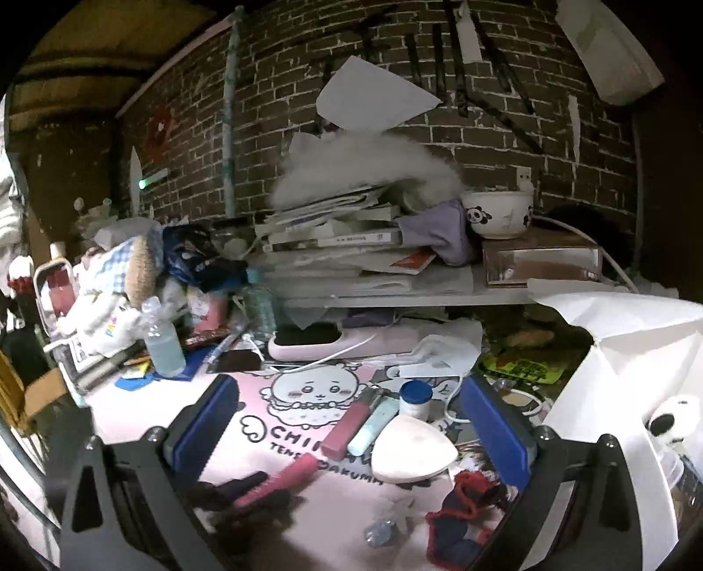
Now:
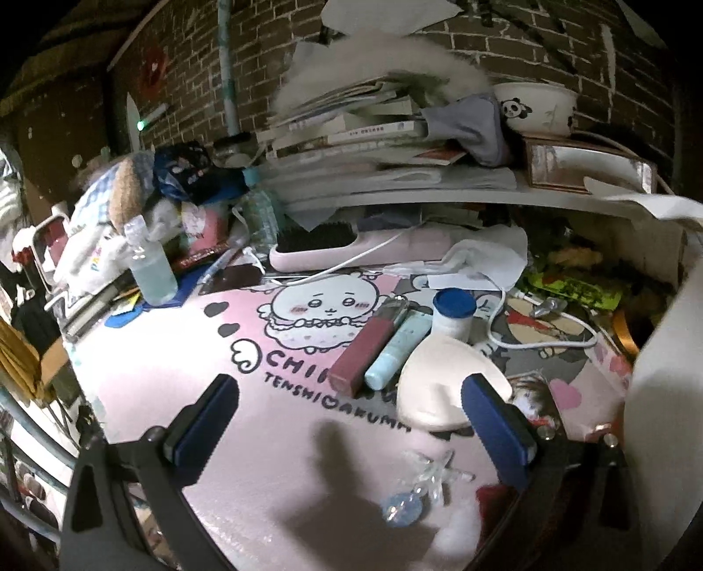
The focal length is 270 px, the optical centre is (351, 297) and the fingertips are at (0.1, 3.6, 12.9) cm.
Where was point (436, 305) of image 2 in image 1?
[401, 394]
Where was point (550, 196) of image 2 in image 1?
[501, 295]
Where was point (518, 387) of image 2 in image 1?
[465, 451]
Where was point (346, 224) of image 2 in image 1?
[333, 323]
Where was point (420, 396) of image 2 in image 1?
[390, 458]
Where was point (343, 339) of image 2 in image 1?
[331, 418]
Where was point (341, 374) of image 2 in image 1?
[330, 444]
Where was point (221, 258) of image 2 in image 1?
[224, 341]
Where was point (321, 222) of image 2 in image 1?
[312, 322]
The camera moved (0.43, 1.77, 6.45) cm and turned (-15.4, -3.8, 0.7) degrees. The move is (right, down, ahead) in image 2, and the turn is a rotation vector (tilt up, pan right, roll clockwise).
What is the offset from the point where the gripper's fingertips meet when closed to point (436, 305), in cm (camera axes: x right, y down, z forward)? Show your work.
Same point in image 1: (401, 394)
Lens distortion: small
Corrected for the turn = (401, 394) rotated by (15.4, 3.8, -0.7) degrees = (417, 318)
Parallax in x = 417 - 436 = -19 px
Pixels from centre = 417 - 351 = 66 px
Depth = (focal length · move right - pixels from centre · move ahead) / parallax = (270 · 0.43 - 66 · 6.45) / (-19) = (116.1 - 425.7) / (-19) = -309.6 / (-19) = 16.3 cm
Right of the camera ≈ 5.3 cm
Down from the camera ≈ 0.5 cm
Offset = (right, down, depth) - fingertips = (5.3, 0.5, 16.3) - (0.1, 3.6, 12.9) = (5.2, -3.1, 3.4) cm
Would the fingertips close on that exact spot? no
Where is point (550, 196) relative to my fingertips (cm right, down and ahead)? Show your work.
Same point in image 1: (501, 295)
Lens distortion: too large to triangulate
Depth ≈ 18.6 cm
Right of the camera ≈ 18.5 cm
Down from the camera ≈ -9.3 cm
Offset = (right, down, depth) - fingertips = (18.5, -9.3, 18.6) - (0.1, 3.6, 12.9) = (18.4, -12.9, 5.7) cm
Would the fingertips close on that exact spot? no
